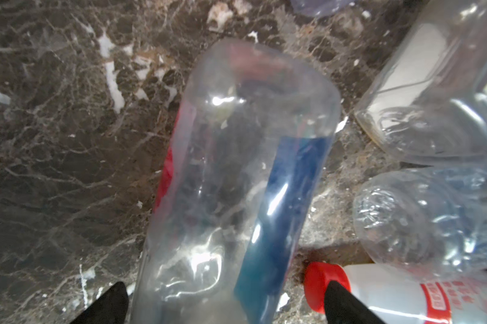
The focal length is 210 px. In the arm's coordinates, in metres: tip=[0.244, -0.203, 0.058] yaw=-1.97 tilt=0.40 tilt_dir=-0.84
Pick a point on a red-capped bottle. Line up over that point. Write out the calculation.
Red-capped bottle: pixel (411, 309)
Spot straight below the gripper: (210, 246)
Gap right in the picture ≈ 0.120 m
Gap up in the picture ≈ -0.031 m
Picture right, in the arm's axes = (cos(yaw), sin(yaw)) = (cos(-1.97), sin(-1.97)) = (-0.389, -0.921)
Picture up, in the arm's axes = (-sin(yaw), cos(yaw)) = (0.921, -0.389)
Move = gap right × picture right + gap up × picture up = 0.120 × (-0.389, -0.921) + (-0.031) × (0.921, -0.389) = (-0.075, -0.098) m
Target = tip + move = (0.244, -0.203) + (-0.075, -0.098) = (0.169, -0.301) m
Distance to move = √((-0.075)² + (-0.098)²) = 0.123 m
Lined up already (within 0.02 m)? 0.123 ≥ 0.02, so no
